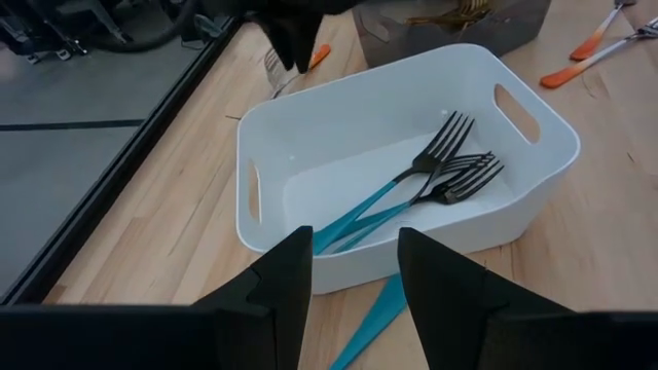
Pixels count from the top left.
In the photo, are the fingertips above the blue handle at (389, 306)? yes
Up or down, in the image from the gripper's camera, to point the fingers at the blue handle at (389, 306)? down
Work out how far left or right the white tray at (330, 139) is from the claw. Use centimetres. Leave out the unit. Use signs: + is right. -1.1
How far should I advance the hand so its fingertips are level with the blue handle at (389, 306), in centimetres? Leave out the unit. 8.4
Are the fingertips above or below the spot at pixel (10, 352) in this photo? above
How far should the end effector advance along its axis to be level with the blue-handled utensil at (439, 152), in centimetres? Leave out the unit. 18.2
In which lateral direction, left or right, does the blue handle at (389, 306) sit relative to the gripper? right
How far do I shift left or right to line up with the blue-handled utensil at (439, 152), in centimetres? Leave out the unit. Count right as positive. 8.2
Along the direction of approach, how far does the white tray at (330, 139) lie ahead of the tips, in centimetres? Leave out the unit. 19.8
